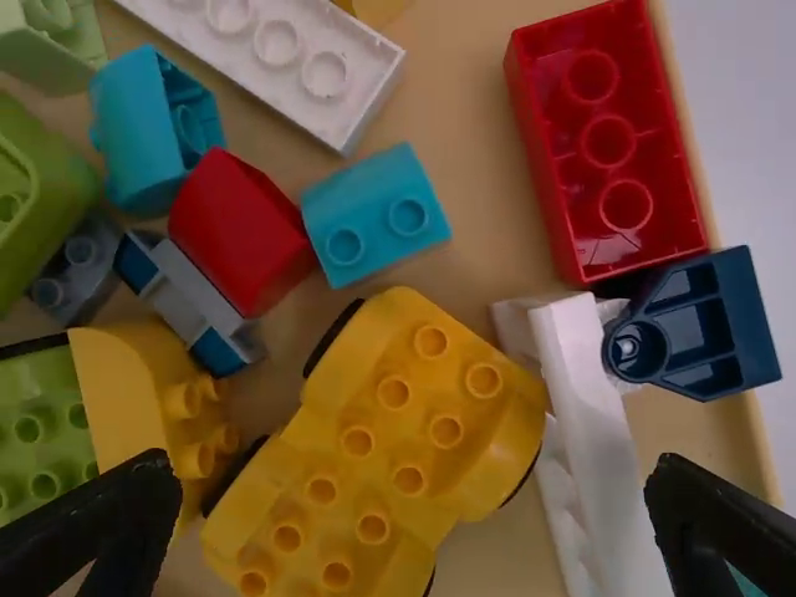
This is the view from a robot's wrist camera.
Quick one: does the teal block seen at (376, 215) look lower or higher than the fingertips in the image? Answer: higher
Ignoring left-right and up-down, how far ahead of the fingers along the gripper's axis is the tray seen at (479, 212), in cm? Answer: 7.0 centimetres
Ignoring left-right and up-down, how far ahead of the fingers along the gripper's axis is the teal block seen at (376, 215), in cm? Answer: 4.4 centimetres
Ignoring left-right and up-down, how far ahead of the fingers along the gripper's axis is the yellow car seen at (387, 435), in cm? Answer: 2.8 centimetres
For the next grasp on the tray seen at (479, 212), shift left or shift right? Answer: right
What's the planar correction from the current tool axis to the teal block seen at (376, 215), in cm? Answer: 0.8 centimetres left, 4.0 centimetres up
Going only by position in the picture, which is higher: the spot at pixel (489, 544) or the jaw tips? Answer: the jaw tips
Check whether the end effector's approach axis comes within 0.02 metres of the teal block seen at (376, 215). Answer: no
